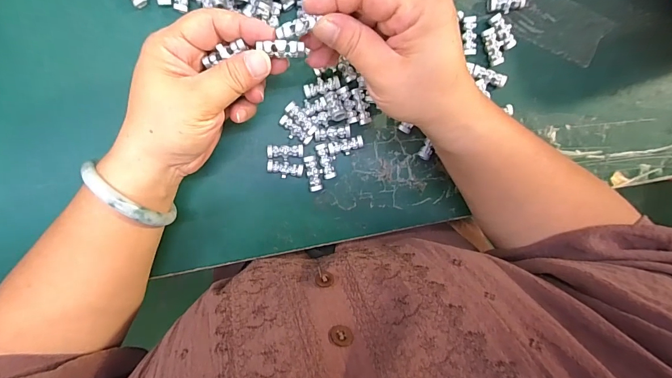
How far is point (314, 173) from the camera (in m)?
0.291
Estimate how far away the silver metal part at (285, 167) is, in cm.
29.3
